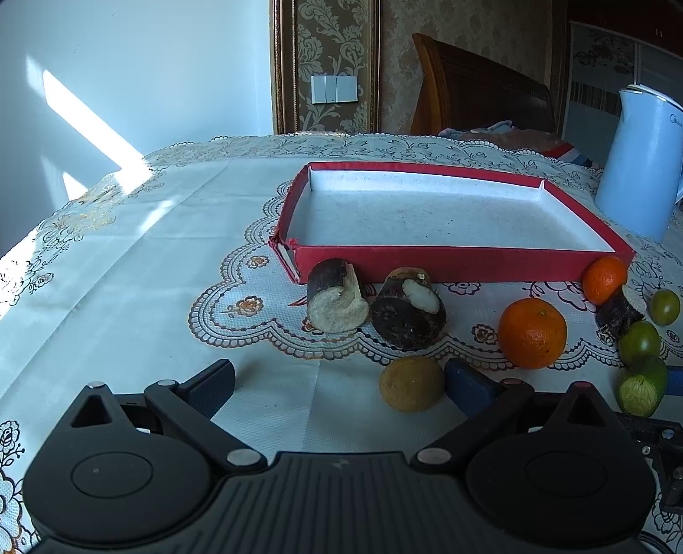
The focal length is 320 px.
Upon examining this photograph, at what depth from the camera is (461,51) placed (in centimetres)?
114.5

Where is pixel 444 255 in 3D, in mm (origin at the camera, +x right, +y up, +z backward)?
(69, 15, -211)

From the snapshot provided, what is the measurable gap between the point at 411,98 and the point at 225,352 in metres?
1.30

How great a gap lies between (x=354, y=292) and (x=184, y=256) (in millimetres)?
157

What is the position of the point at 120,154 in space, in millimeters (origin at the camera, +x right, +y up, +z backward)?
(-573, 323, -656)

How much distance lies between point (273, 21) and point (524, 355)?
3.026 feet

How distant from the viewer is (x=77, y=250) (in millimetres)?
262

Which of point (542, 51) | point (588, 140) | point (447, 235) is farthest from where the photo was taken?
point (588, 140)

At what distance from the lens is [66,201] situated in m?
0.60

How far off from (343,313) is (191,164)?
0.45 metres

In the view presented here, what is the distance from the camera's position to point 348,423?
136mm

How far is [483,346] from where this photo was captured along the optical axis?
0.18 meters

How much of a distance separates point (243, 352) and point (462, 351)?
123mm

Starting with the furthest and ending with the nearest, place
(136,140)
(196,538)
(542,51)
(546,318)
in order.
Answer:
(542,51) > (136,140) > (546,318) > (196,538)

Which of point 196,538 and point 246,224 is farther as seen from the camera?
point 246,224

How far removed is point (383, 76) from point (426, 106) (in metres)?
0.21

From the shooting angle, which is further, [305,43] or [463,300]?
[305,43]

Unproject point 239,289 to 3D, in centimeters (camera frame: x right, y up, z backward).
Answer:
(-6.9, -0.9, -21.4)

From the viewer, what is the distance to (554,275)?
0.23 m

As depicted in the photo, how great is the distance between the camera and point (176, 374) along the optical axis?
0.501 ft

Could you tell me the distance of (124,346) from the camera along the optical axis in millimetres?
165

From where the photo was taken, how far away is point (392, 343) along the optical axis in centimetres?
17.8

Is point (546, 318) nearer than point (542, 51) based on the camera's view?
Yes
